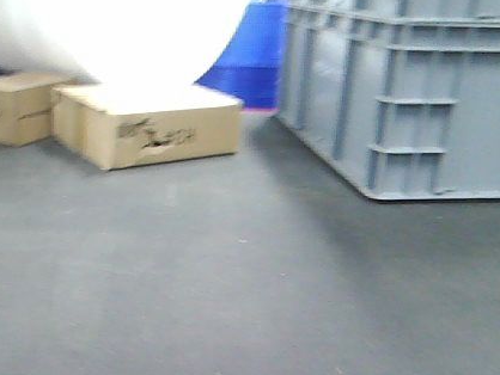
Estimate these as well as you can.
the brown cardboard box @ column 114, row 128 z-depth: 876mm
